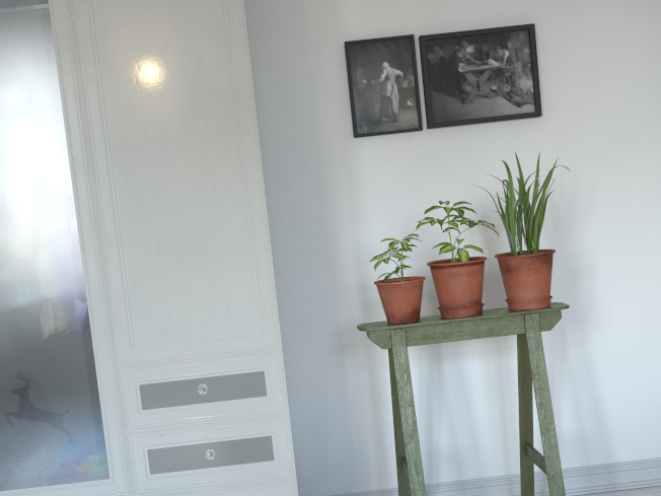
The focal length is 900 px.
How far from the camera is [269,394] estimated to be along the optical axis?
2565 millimetres

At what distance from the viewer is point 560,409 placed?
11.1ft

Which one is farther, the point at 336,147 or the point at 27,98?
the point at 27,98

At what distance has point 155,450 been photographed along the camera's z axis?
2.55 m

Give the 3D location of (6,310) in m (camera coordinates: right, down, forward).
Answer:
(-1.78, 0.35, 4.86)

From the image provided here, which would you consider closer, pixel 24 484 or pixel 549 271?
pixel 549 271

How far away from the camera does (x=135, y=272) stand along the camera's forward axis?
99.5 inches

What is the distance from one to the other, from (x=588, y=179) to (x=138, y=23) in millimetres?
1753

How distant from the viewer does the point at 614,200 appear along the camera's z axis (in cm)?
337

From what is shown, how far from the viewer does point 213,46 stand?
8.26 feet

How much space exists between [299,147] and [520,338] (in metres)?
1.04

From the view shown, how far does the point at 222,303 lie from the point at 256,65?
1.08m

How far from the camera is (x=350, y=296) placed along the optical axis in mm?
3318

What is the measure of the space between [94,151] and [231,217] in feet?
1.39

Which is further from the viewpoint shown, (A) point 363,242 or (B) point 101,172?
(A) point 363,242

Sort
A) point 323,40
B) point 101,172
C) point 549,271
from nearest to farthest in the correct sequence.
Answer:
point 101,172 → point 549,271 → point 323,40

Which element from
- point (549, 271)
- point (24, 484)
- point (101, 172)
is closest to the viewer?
point (101, 172)

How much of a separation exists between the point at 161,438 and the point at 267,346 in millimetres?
404

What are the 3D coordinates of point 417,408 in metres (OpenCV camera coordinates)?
(0.32, 0.60, 3.35)

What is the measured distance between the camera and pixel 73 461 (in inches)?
182

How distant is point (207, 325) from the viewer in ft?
8.35

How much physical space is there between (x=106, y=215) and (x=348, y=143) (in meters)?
1.08

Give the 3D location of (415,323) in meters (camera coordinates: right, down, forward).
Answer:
(0.26, 0.23, 2.81)
